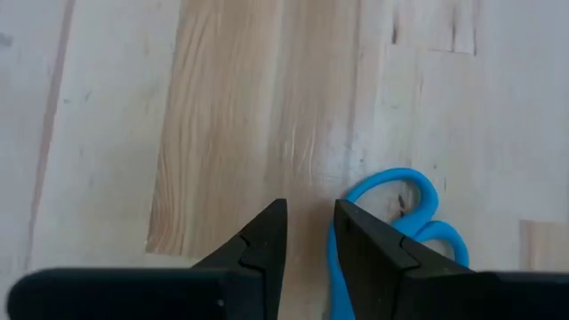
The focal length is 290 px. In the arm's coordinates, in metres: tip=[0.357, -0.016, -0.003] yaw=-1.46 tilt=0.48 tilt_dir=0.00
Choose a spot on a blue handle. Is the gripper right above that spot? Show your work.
Blue handle: pixel (415, 226)
Spot straight below the gripper: (310, 208)
Offset right in the picture ≈ 0.042 m
Offset up in the picture ≈ -0.007 m
Picture right, in the arm's axes = (cos(yaw), sin(yaw)) = (cos(-1.46), sin(-1.46)) = (0.111, -0.994)
Picture up, in the arm's axes = (-sin(yaw), cos(yaw)) = (0.994, 0.111)
Move = offset right × picture right + offset up × picture up = 0.042 × (0.111, -0.994) + (-0.007) × (0.994, 0.111) = (-0.002, -0.043) m
Goal = tip + move = (0.357, -0.016) + (-0.002, -0.043) = (0.355, -0.059) m
Length of the move = √((-0.002)² + (-0.043)²) = 0.043 m
Lined up (within 0.02 m)? 0.043 ≥ 0.02, so no
